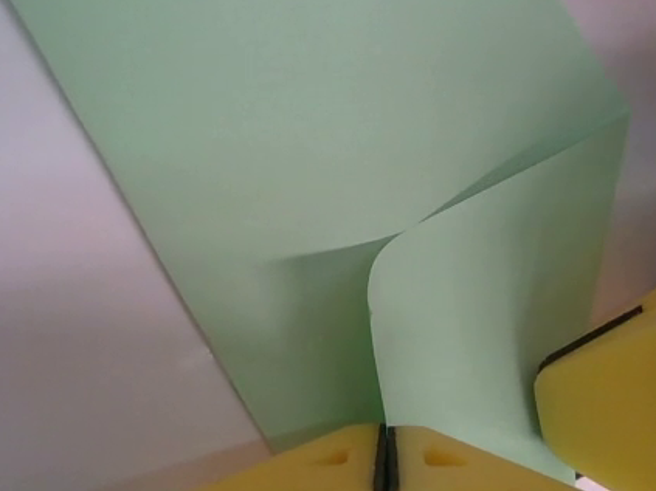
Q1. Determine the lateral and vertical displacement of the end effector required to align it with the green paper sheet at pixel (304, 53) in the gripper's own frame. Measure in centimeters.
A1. left by 1.4 and up by 5.3

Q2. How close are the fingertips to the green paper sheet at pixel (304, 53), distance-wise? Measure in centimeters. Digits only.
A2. 6.7

